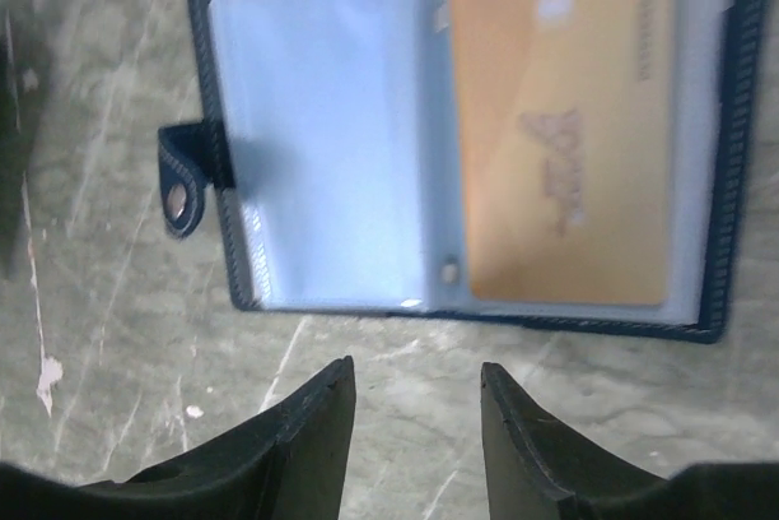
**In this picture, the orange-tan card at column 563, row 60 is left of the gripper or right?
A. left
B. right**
B

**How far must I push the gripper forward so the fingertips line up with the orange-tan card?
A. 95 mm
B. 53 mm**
B

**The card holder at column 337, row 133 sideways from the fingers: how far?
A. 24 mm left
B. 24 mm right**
A

